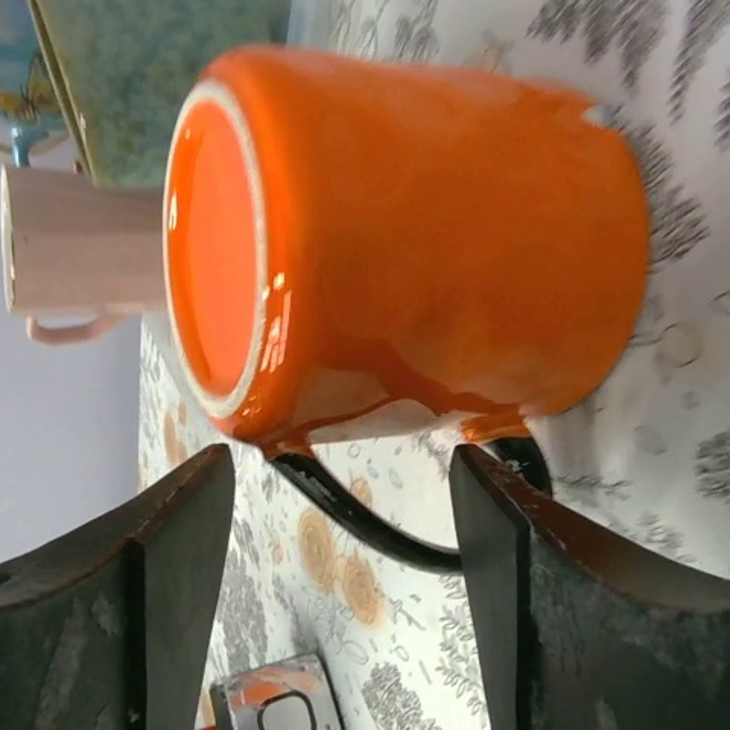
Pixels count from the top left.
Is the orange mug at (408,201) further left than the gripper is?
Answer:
no
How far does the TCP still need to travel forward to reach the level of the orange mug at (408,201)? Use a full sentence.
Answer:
In the pointing direction, the distance still to close between the jaws and the orange mug at (408,201) is 0.014 m.
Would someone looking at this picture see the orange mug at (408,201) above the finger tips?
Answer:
Yes.
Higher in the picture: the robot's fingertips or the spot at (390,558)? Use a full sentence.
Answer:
The robot's fingertips are higher in the picture.
